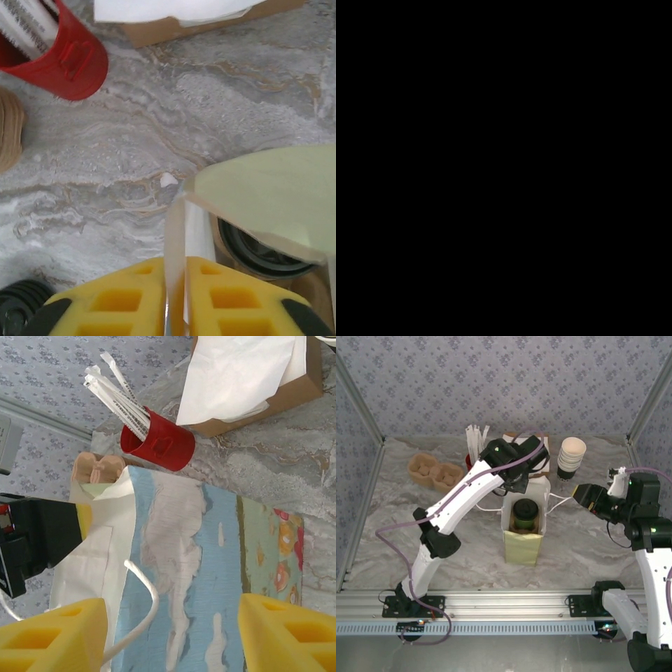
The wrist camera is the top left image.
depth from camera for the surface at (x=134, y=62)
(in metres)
roughly 0.347 m
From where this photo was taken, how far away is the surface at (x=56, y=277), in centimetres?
roughly 36.7 cm
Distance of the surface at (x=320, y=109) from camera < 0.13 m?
no
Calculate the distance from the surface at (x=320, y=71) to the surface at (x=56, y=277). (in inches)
roughly 16.4 in
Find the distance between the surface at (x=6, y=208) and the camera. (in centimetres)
roughly 37.9 cm
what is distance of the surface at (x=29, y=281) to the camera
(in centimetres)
roughly 35.5 cm
